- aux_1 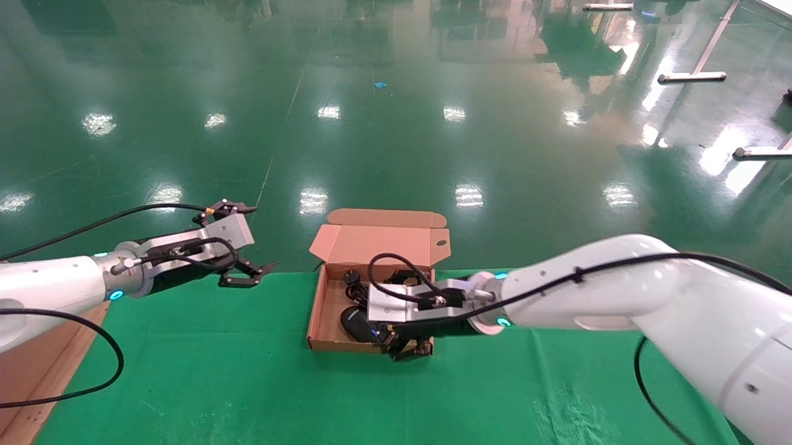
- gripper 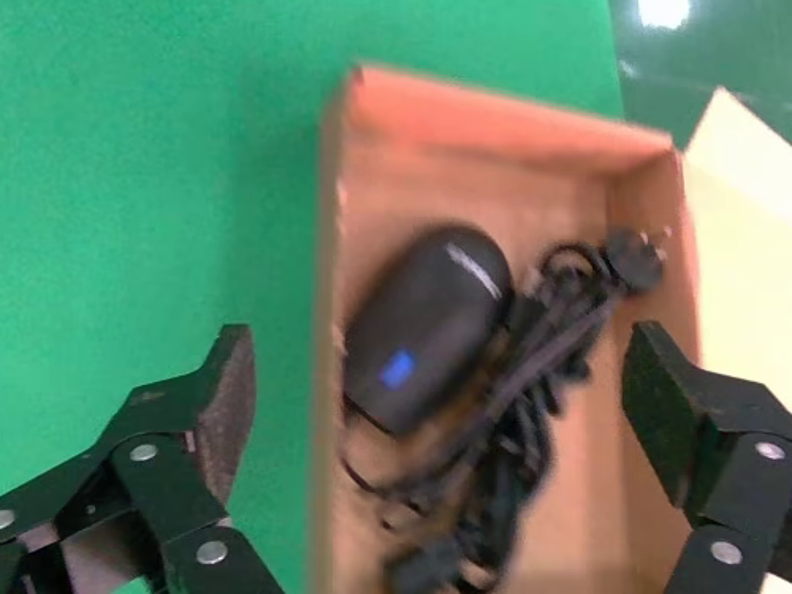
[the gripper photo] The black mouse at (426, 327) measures 60 mm across.
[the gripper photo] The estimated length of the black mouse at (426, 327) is 100 mm.
